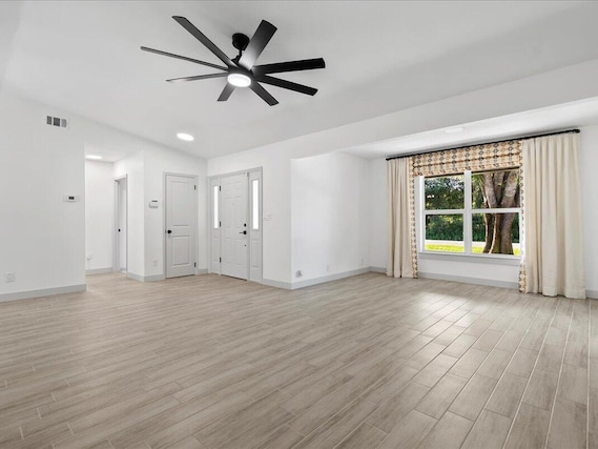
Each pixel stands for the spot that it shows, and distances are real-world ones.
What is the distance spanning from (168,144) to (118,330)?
437 cm

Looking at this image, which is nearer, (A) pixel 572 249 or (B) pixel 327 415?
(B) pixel 327 415

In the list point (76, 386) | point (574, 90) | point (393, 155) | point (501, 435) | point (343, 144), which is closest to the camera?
point (501, 435)

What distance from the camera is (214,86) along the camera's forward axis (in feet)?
13.4

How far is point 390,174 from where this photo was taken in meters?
6.82

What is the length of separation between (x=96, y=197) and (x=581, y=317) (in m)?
9.33

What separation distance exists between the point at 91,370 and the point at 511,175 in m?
6.73

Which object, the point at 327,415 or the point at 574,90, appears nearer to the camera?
the point at 327,415

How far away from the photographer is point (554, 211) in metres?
4.93

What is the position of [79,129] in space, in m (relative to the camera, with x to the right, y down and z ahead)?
(-3.97, -1.71, 5.52)

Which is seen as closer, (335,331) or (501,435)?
(501,435)

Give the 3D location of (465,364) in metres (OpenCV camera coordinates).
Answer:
(1.40, 1.18, 2.62)

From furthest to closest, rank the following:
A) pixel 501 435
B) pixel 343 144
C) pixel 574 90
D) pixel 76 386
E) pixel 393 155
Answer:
pixel 393 155, pixel 343 144, pixel 574 90, pixel 76 386, pixel 501 435

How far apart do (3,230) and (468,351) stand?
663 cm

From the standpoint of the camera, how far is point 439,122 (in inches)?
146

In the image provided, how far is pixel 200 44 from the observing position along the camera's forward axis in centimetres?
329

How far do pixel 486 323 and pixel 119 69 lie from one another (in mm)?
5484

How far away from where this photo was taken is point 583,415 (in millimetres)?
1935

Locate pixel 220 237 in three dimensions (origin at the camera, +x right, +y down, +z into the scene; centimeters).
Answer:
(-183, 29, 711)

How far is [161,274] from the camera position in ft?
21.6

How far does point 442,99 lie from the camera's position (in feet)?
12.0

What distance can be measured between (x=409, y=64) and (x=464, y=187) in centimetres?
373

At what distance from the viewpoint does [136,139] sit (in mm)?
6275
